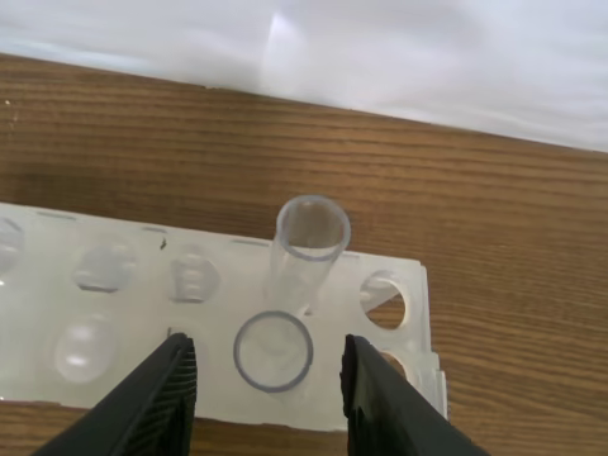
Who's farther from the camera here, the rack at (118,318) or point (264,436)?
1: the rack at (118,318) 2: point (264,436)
2

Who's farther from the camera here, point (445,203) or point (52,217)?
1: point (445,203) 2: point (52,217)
1

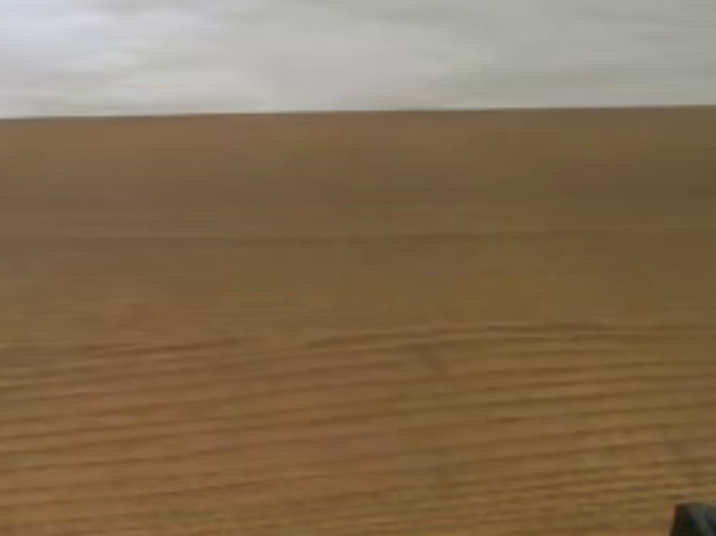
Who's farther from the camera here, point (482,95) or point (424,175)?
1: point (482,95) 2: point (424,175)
1

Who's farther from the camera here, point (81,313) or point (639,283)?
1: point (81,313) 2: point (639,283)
2

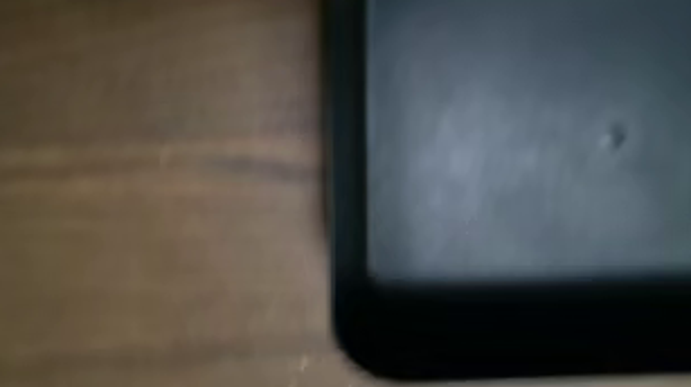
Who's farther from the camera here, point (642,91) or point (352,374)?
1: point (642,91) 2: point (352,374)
2

